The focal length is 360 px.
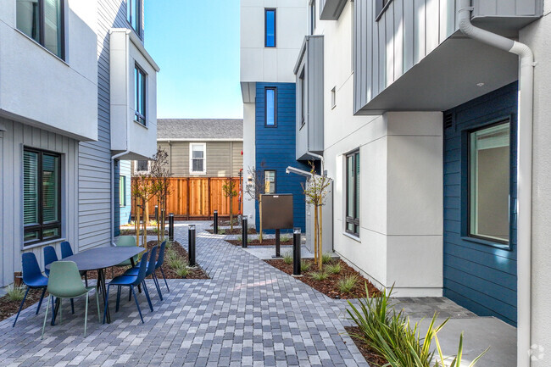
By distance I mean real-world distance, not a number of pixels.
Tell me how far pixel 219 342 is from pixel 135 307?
6.82ft

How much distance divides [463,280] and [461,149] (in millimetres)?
1955

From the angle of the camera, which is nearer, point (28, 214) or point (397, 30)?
point (397, 30)

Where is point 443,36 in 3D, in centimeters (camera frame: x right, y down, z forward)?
(149, -130, 316)

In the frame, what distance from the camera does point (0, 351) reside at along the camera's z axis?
4.04 m

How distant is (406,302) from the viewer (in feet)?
18.3

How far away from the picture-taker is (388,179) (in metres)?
5.84

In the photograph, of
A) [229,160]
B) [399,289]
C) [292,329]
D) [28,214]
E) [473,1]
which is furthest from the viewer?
[229,160]

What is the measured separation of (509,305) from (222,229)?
1217 centimetres

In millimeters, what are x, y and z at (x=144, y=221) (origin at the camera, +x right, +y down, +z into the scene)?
(-3558, 1036, 9719)

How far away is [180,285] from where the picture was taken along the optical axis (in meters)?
6.86

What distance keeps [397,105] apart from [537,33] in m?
2.62

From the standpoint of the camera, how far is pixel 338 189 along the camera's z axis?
9234 mm

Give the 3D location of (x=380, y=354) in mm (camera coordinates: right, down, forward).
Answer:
(1137, 1860, 3887)

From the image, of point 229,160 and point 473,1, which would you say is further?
point 229,160

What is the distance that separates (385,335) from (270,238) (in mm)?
9143

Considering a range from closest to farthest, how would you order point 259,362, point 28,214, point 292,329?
point 259,362, point 292,329, point 28,214

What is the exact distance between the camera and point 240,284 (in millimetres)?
6867

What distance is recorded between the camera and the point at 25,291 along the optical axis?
564cm

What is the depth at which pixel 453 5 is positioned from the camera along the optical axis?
300 cm

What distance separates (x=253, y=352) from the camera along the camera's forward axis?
401cm

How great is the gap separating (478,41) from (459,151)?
2729 mm

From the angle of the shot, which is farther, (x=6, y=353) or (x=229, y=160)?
(x=229, y=160)
